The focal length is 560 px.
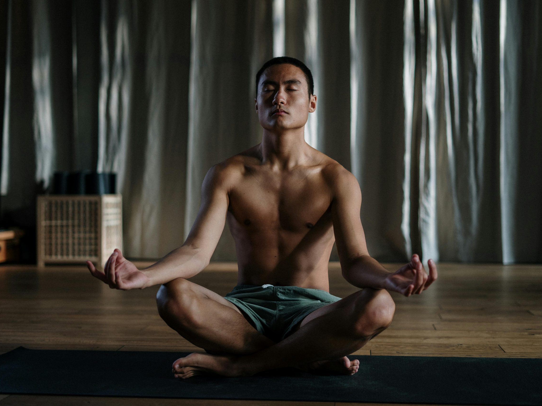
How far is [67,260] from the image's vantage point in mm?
3656

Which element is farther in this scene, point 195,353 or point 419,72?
point 419,72

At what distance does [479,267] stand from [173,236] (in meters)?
2.04

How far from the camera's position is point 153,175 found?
392 centimetres

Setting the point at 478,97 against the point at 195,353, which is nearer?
the point at 195,353

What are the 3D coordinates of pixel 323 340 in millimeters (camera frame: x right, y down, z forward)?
(122, 318, 1288)

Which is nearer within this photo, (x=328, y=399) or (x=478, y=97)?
(x=328, y=399)

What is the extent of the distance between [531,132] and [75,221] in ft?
9.97

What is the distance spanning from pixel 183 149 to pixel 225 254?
79cm

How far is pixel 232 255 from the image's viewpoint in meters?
3.88

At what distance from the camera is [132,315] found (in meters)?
2.17

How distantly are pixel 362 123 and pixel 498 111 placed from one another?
0.87 meters

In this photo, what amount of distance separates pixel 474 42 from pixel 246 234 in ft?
9.19

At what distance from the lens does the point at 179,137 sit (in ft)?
12.8

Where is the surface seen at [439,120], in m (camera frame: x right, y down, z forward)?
(1.13, -0.55, 3.74)

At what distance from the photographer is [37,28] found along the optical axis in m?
3.90

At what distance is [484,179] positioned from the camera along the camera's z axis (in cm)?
371

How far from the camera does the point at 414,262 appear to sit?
42.2 inches

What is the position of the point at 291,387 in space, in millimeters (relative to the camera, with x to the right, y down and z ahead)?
(47, 420, 1271)

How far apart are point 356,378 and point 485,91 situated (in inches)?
113

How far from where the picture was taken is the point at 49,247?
373cm
